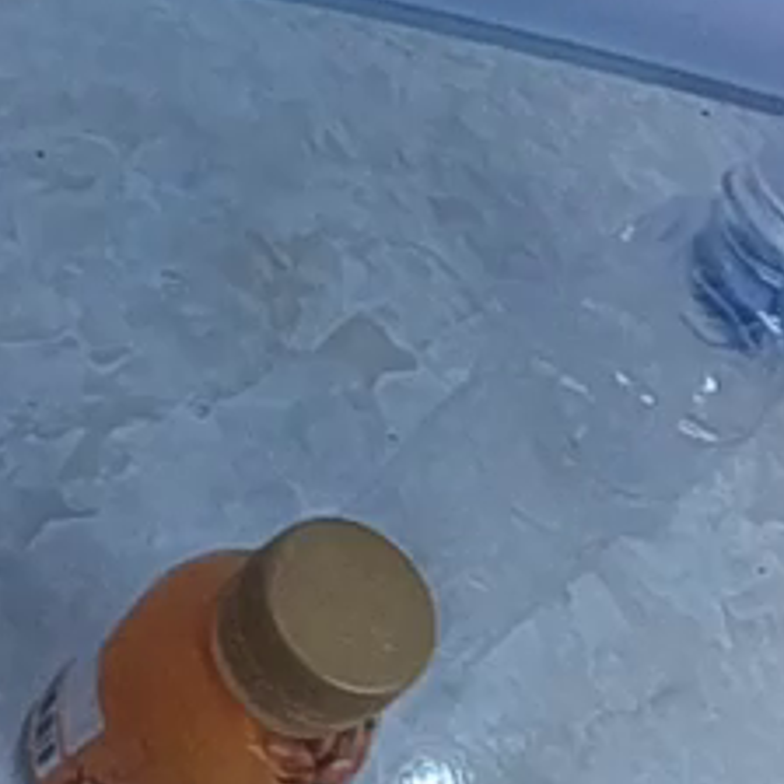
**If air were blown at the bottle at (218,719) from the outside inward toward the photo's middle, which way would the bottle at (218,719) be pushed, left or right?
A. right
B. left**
A

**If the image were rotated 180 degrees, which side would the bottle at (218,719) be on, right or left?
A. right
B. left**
A

